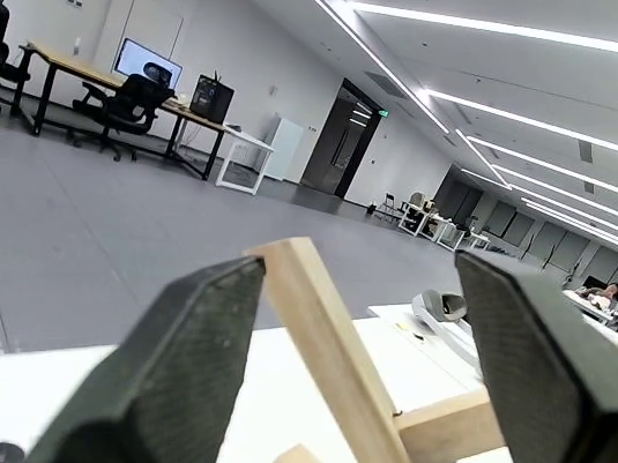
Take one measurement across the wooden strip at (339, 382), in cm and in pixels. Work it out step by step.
Real span ≈ 2.8 cm
Edge pixels: (321, 392), (373, 364)
Span in the image = √((373 − 321)² + (392 − 364)²) = 59 px
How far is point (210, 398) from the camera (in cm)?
7.0
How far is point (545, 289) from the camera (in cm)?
6.8
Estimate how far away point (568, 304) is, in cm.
6.5
